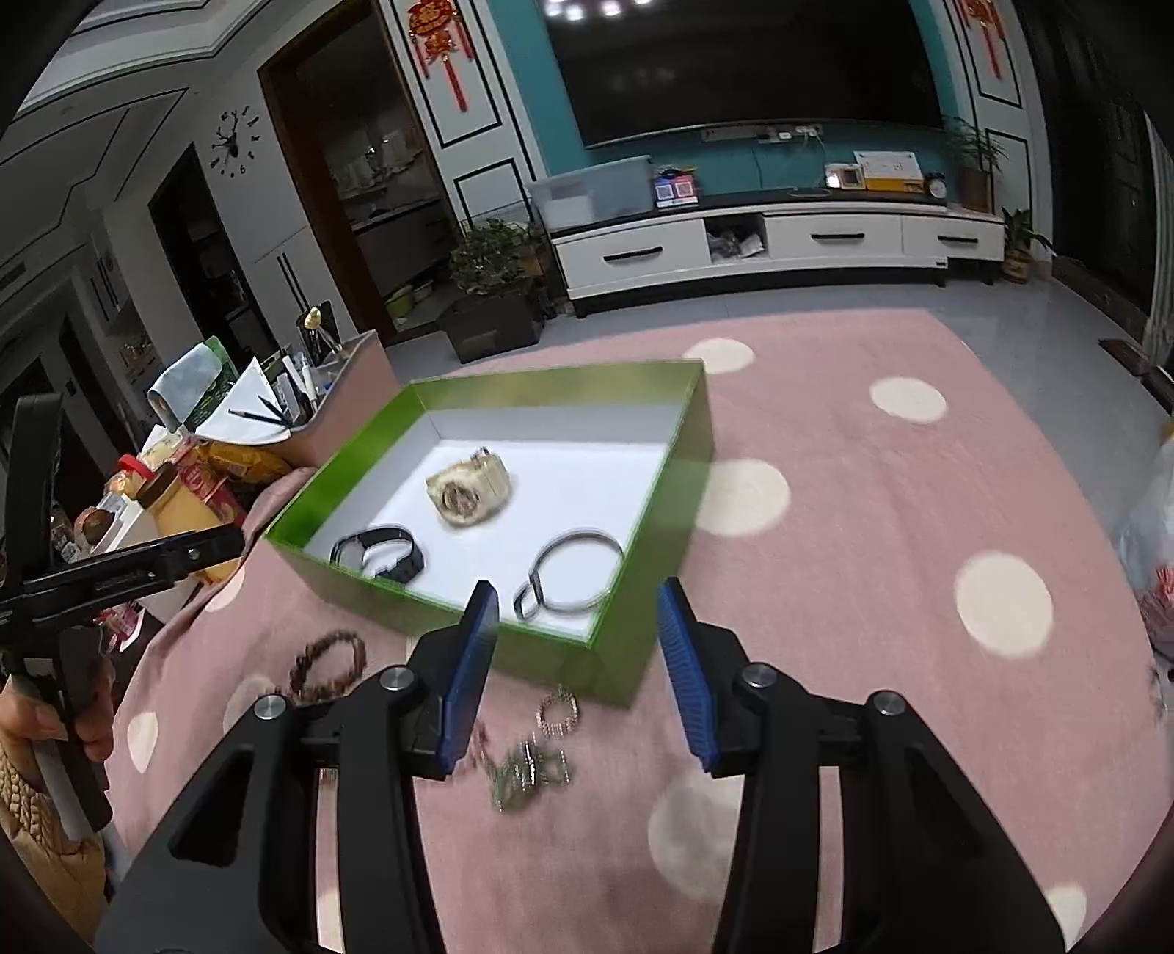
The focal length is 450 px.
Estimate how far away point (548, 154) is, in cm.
163.3
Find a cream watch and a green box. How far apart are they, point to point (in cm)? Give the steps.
Cream watch: pixel (467, 492), depth ≈ 31.9 cm
Green box: pixel (605, 660), depth ≈ 16.3 cm
Difference in the image plane ≈ 10.9 cm
Depth difference = 31.9 - 16.3 = 15.6 cm
Distance = √(difference in the image plane² + depth difference²) = √(10.9² + 15.6²) = 19.0 cm
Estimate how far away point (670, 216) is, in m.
1.48
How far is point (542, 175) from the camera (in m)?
1.69
